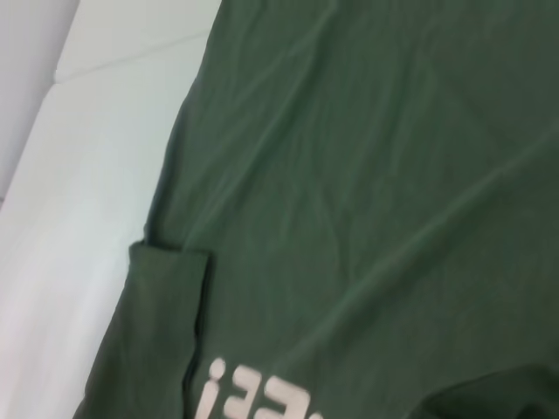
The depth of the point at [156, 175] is 53.5 cm.
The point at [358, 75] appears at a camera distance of 39.2 cm.
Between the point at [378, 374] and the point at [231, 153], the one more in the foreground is the point at [378, 374].
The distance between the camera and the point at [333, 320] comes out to 33.5 cm.
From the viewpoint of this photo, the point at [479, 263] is 28.6 cm away.
